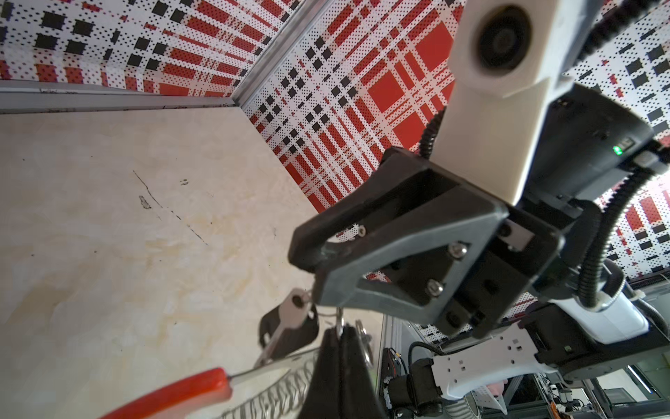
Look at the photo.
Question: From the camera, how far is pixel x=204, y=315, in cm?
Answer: 33.0 cm

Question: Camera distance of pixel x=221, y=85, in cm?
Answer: 60.8 cm

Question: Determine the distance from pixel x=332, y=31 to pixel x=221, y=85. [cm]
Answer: 31.0 cm

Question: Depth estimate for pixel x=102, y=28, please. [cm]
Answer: 34.2 cm

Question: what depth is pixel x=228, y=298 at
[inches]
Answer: 14.5 in

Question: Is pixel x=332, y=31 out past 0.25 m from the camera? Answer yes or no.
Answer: yes

